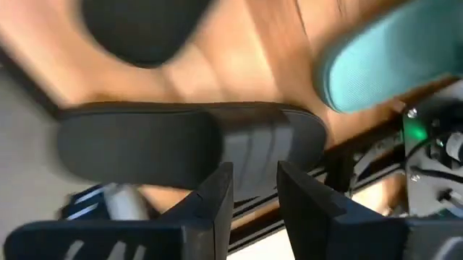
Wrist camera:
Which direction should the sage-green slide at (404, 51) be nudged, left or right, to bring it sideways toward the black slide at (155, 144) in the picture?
left
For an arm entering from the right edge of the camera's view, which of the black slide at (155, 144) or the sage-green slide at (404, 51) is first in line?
the sage-green slide
